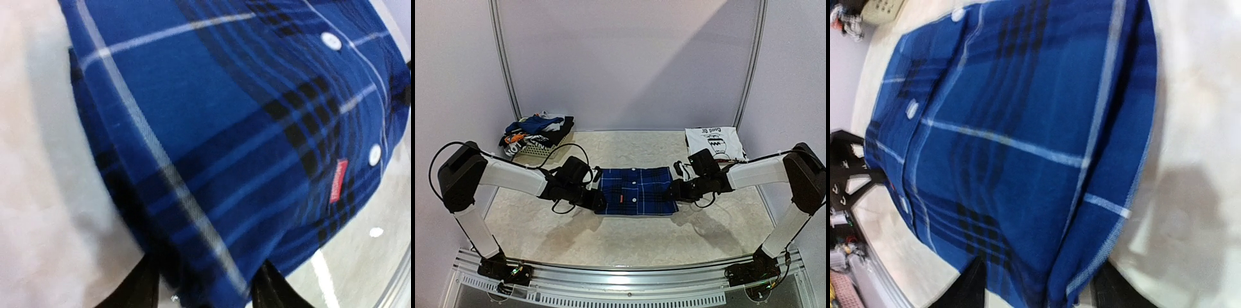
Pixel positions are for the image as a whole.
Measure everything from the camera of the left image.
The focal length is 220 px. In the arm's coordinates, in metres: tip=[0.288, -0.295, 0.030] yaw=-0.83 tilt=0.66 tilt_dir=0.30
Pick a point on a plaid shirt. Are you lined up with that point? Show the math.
Plaid shirt: at (244, 129)
Going straight down, the gripper lands at: (204, 263)
Offset right in the image: about 0.024 m
Offset up in the image: about 0.068 m
Image right, in the arm's axes = (cos(yaw), sin(yaw)) = (cos(-0.83), sin(-0.83)) = (0.675, -0.738)
Image up, in the arm's axes = (-sin(yaw), cos(yaw)) = (0.738, 0.675)
Move = offset right * image right + offset up * image up = 0.024 * (0.675, -0.738) + 0.068 * (0.738, 0.675) = (0.066, 0.028) m
New position = tip + move = (0.288, -0.295) + (0.066, 0.028) = (0.354, -0.267) m
Distance to move = sqrt(0.066^2 + 0.028^2) = 0.072 m
Lined up (within 0.02 m)? 0.072 >= 0.02, so no
